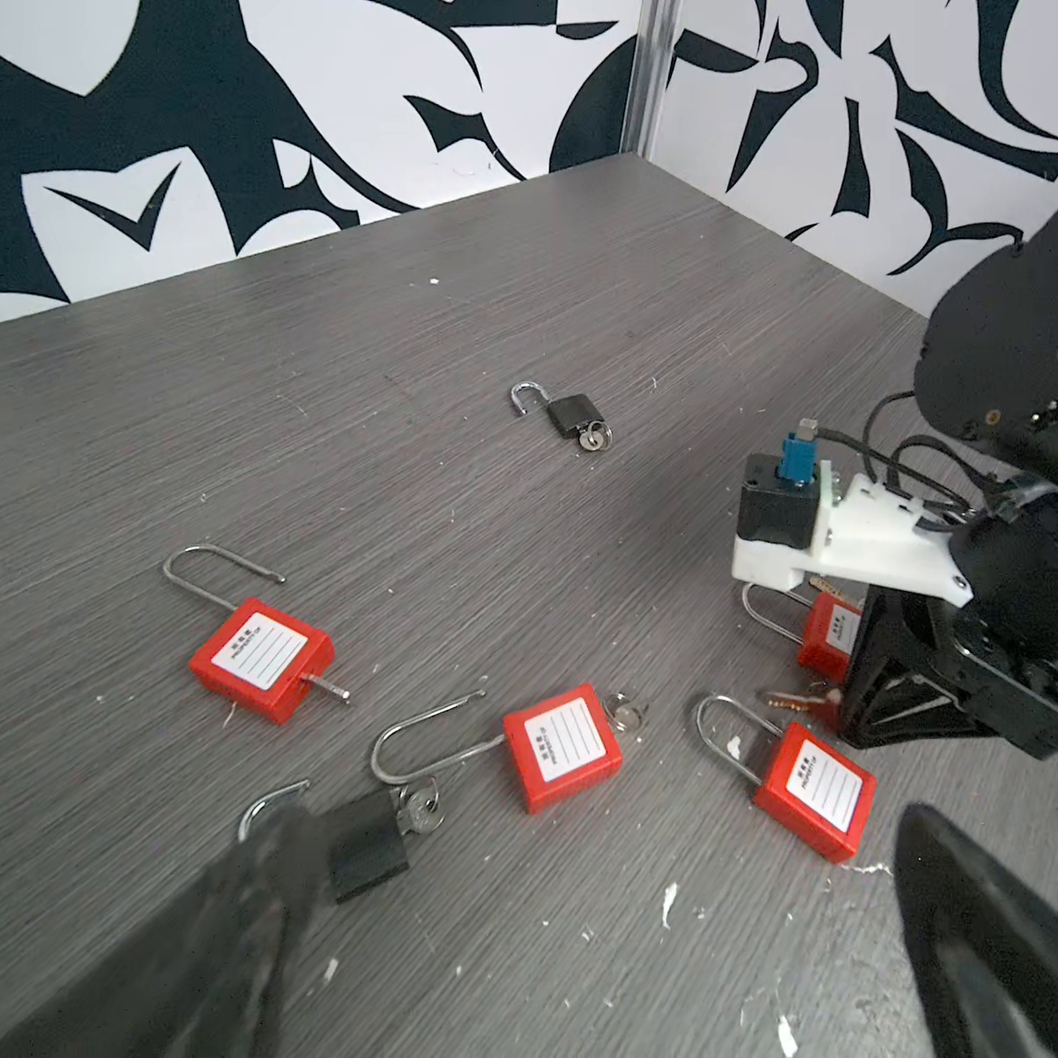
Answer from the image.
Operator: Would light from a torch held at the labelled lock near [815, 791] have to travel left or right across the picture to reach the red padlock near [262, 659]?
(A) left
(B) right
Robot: A
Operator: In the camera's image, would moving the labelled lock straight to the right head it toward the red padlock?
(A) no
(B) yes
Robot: A
